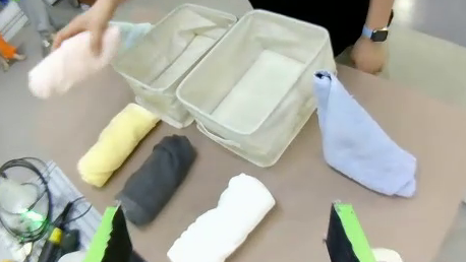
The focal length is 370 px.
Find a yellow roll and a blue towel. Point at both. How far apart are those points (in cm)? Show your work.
Yellow roll: at (133, 122), depth ≈ 84.9 cm
Blue towel: at (357, 147), depth ≈ 59.6 cm
Difference in the image plane ≈ 44.2 cm
Depth difference = 84.9 - 59.6 = 25.3 cm
Straight-line distance = √(difference in the image plane² + depth difference²) = √(44.2² + 25.3²) = 50.9 cm
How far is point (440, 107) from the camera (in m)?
0.673
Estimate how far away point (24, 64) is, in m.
3.260
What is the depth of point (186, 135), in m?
0.853
